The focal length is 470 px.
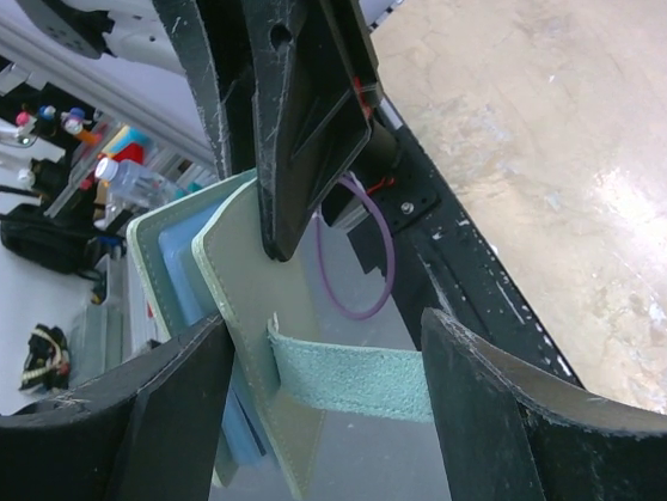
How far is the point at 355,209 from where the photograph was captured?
57.3 cm

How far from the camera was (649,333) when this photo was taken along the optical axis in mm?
346

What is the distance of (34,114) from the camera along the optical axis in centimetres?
130.3

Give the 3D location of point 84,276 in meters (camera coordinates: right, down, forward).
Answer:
(-1.489, 0.157, 2.781)

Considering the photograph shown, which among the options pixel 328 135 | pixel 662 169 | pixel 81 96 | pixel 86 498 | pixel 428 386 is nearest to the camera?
pixel 86 498

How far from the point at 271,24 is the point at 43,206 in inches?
62.81

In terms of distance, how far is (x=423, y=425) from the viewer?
42.6 cm

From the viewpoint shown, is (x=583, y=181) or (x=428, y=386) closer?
(x=428, y=386)

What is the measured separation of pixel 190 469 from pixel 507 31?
0.563m

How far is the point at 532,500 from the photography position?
6.8 centimetres

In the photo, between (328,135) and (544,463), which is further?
(328,135)

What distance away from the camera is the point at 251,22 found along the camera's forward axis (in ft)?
0.554

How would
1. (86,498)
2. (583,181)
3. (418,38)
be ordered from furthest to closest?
(418,38) → (583,181) → (86,498)

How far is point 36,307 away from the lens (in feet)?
8.130

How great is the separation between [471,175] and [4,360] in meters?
2.518

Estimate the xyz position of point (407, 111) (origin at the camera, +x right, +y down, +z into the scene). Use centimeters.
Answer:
(9.1, -17.1, 58.5)

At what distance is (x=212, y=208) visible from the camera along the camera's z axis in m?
0.162

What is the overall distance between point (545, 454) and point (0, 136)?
1.598 meters

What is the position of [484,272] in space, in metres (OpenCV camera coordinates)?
(0.143, 0.020, 0.445)

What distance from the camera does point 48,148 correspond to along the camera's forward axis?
1480 mm

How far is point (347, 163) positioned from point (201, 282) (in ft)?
0.314

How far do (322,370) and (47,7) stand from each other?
1.329ft

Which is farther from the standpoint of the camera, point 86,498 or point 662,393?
point 662,393
